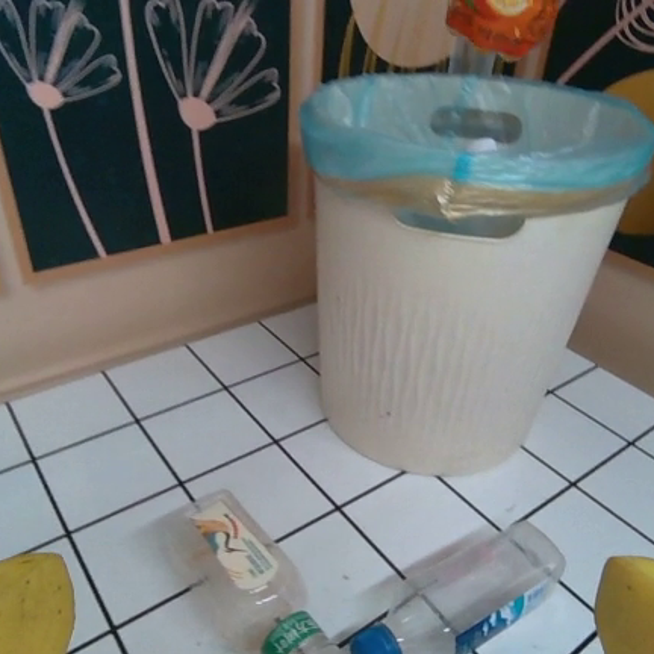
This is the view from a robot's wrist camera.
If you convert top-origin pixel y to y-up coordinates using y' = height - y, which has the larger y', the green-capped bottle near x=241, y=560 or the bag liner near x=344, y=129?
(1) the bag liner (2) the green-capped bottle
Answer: (1)
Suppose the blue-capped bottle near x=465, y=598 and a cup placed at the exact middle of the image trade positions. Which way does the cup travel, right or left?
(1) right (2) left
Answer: (1)
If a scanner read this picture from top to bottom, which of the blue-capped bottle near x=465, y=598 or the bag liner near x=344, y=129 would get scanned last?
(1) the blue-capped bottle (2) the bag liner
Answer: (1)
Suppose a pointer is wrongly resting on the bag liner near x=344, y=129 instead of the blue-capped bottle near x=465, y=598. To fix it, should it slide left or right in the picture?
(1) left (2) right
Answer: (2)
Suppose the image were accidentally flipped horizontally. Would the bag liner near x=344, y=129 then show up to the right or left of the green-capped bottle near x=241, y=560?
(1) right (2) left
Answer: (2)
